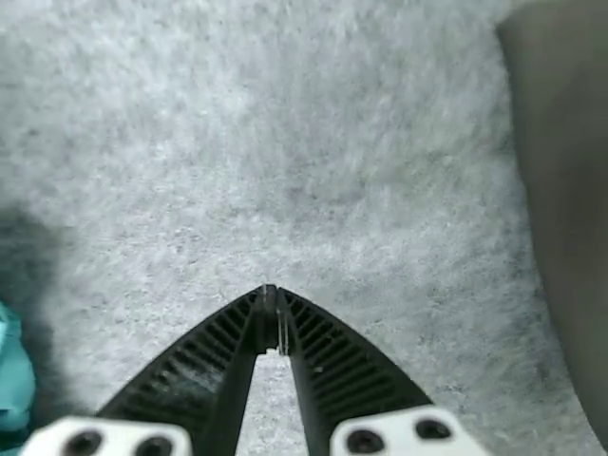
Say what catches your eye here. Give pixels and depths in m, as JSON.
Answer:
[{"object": "olive shirt", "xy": [565, 190], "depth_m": 0.136}]

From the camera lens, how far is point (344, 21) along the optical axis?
11.9cm

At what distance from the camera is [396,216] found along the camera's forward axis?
140 mm

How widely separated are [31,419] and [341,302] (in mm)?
133

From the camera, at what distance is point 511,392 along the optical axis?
0.550 ft

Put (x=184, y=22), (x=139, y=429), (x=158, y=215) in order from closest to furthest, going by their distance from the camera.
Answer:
(x=139, y=429) < (x=184, y=22) < (x=158, y=215)

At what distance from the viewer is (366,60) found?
123 mm

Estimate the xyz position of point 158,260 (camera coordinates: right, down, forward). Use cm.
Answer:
(-4.6, 1.3, 14.8)

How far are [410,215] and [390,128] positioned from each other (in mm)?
29

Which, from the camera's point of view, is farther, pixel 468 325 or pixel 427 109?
pixel 468 325

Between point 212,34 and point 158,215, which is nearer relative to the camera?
point 212,34

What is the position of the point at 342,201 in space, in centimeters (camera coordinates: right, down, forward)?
(1.6, -0.7, 13.9)

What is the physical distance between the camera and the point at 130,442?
2.79 inches

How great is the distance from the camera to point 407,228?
14.2 cm

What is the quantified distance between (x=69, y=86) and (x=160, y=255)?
0.058 m

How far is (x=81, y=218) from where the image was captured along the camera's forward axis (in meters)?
0.143

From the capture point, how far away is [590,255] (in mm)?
142

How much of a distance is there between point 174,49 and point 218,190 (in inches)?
1.68
